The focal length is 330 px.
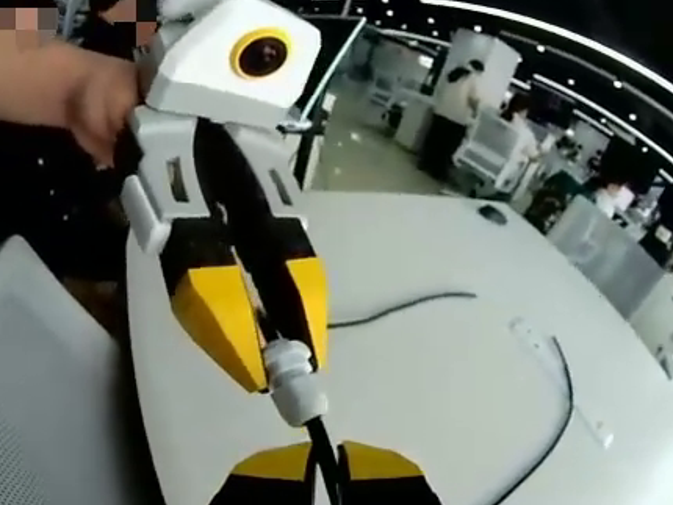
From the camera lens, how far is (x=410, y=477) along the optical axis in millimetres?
72

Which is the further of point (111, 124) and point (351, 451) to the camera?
point (111, 124)

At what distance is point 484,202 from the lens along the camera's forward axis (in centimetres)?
106.6

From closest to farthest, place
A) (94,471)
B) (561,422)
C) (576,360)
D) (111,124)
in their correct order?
(111,124)
(94,471)
(561,422)
(576,360)

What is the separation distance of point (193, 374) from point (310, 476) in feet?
0.919

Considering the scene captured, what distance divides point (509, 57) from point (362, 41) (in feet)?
7.553

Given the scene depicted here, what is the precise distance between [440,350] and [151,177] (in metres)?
0.428

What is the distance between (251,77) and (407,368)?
1.225ft

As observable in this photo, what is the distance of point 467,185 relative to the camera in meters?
2.932

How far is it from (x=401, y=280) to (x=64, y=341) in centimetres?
49.0

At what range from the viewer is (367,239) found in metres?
0.619

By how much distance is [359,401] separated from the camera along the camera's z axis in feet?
1.121

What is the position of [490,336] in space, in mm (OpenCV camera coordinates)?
(258, 134, 496)

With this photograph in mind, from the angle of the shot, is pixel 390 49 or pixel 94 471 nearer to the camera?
pixel 94 471

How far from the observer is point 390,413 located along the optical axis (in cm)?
33.8

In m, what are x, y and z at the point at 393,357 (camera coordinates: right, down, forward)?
(0.075, 0.134, 0.409)

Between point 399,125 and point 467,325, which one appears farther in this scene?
point 399,125

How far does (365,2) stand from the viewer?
429.9 centimetres

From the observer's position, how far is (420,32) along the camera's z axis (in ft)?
15.096

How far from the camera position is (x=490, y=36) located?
3.740 m

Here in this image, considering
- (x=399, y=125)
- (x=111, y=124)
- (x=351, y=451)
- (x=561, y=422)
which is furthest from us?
(x=399, y=125)

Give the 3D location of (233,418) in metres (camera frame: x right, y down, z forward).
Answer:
(-0.100, 0.162, 0.285)

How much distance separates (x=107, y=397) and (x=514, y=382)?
54.0cm
